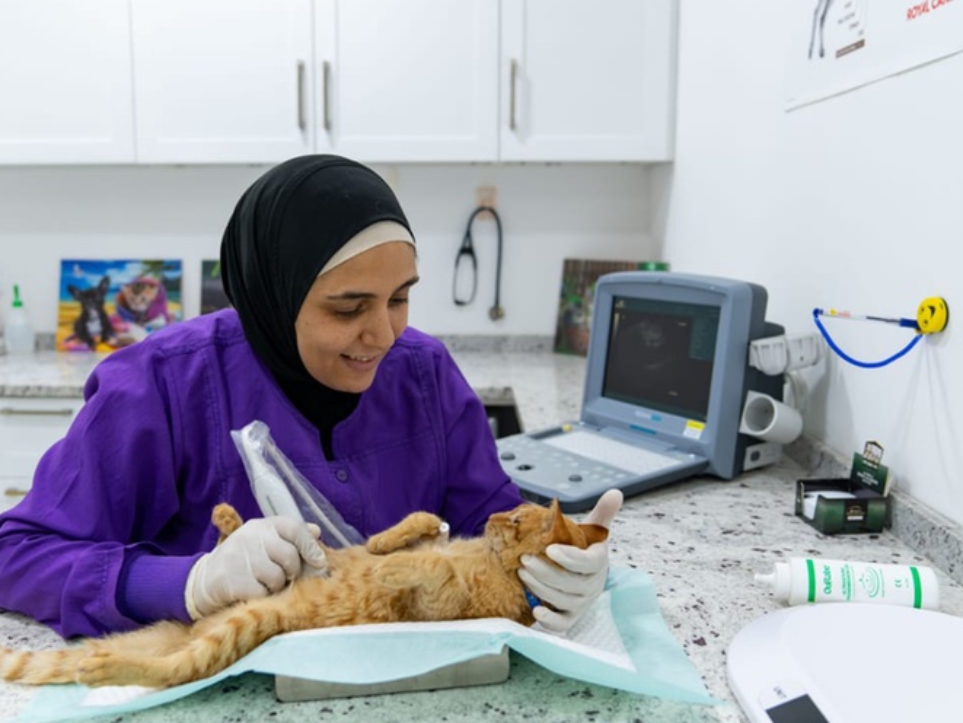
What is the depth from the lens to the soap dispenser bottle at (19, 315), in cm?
310.0
